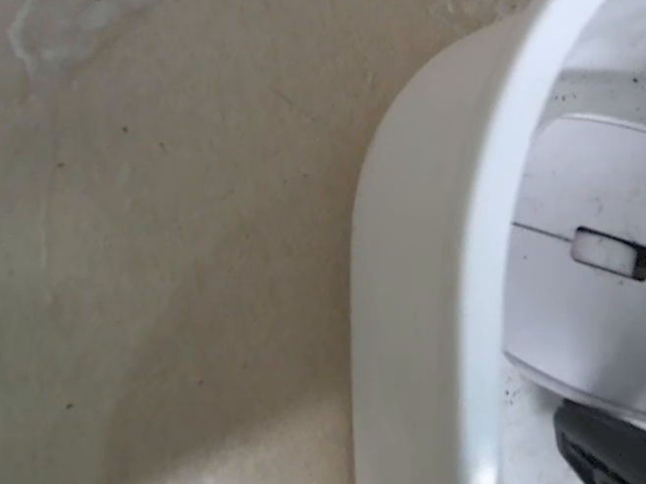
Work out how far point <190, 206> is from the camera's viewpoint. I need it in inches. Use a full sentence.
Answer:
The estimated depth of point <190, 206> from the camera is 4.7 in.
quick q: point <137, 363> under 3.7 in from the cam? (Y/N)
Answer:
N.
From where this photo was taken, how far away is point <210, 317> in inches? Use a full sentence.
Answer:
The scene depth at point <210, 317> is 4.8 in.
Point <190, 206> from point <210, 317>, distance in inches? Use a full sentence.
Answer:
Measured in 3D, the distance from point <190, 206> to point <210, 317> is 0.7 in.
Please report the distance between the lens and point <42, 134>. I need it in inches. Use a full sentence.
Answer:
The camera is separated from point <42, 134> by 4.5 in.
